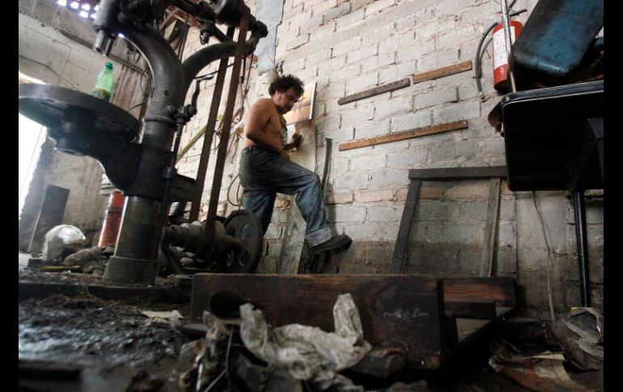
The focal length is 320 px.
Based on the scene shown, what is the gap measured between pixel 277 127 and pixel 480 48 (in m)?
1.62

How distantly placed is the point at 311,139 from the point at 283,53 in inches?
49.0

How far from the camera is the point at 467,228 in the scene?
2094 millimetres

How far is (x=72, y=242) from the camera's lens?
2.24 m

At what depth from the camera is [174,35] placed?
5270 mm

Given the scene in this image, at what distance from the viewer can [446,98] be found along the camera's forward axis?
2.41 meters

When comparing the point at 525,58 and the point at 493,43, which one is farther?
the point at 493,43

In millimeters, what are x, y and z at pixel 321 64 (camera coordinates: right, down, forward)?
(102, -1336, 3264)

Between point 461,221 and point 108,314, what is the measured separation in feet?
6.51

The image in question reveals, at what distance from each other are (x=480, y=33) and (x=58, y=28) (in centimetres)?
563

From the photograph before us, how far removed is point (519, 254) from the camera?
192 centimetres

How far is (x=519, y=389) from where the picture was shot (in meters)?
1.01

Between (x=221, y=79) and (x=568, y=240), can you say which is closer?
(x=568, y=240)

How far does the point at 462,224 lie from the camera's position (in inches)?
83.4

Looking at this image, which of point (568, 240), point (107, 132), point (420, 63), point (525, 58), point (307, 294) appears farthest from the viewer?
point (420, 63)

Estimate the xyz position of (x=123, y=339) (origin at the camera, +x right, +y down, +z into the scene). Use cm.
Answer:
(-54, 41, 93)

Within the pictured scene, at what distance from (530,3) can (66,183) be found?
5901 millimetres

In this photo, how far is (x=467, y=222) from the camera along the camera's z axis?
210cm

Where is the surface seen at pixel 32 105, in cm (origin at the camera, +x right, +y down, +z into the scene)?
(-104, -34, 120)

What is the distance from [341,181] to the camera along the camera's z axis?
9.15 ft

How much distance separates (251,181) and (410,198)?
1289 millimetres

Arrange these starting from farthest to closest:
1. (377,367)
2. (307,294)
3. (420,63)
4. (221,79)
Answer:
(420,63) > (221,79) > (307,294) > (377,367)

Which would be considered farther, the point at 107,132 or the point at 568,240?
the point at 568,240
